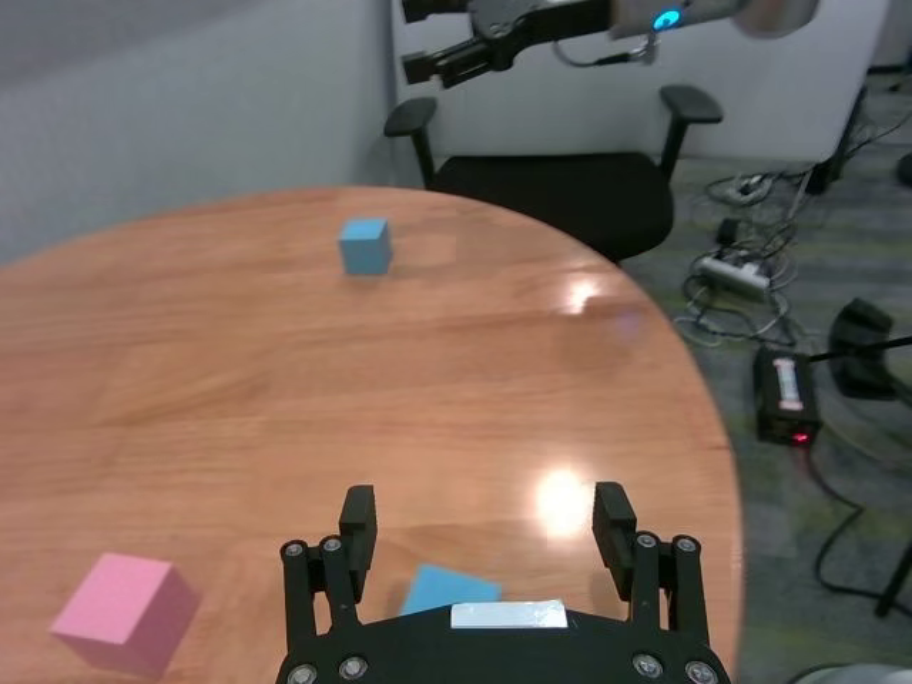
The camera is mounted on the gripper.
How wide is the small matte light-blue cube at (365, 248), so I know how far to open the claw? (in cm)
3.7 centimeters.
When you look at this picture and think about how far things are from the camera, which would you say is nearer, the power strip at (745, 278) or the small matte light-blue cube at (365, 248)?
The small matte light-blue cube.
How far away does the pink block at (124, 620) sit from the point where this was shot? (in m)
0.192 meters.
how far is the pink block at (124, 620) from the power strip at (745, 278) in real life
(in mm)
1658 millimeters.
